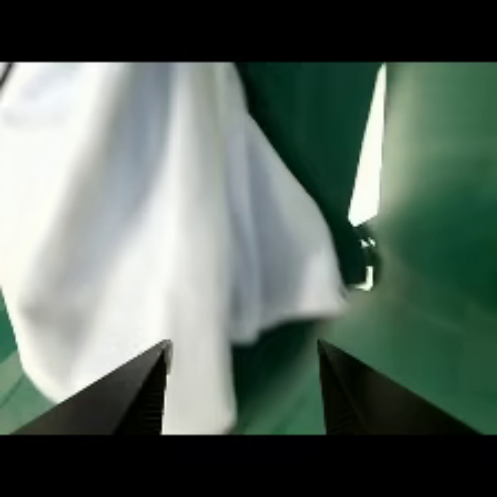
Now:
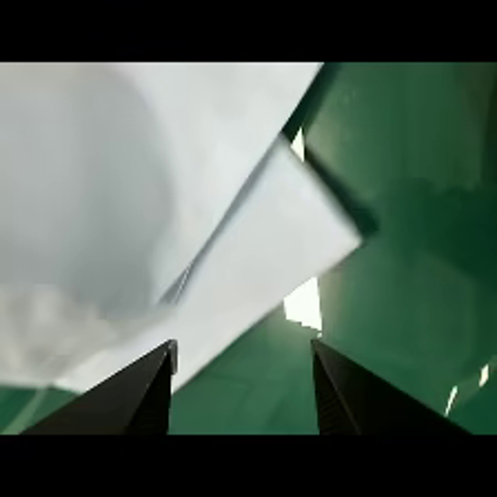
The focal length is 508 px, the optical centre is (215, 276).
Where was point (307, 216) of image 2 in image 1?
out of view
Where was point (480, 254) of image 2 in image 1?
out of view
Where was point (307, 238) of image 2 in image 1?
out of view
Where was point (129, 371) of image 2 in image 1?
on the gripper
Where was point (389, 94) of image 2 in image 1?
out of view
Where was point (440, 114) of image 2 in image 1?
out of view
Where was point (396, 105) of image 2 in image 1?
out of view
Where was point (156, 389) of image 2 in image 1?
on the gripper
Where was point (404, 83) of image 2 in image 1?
out of view
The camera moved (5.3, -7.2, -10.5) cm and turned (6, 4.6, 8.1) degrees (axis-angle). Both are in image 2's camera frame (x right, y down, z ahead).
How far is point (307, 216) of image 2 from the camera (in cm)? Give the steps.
Same point in image 1: out of view, so can't triangulate
Estimated depth ≈ 21.7 cm
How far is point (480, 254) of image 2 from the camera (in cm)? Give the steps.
Same point in image 1: out of view, so can't triangulate
Estimated depth ≈ 20.4 cm
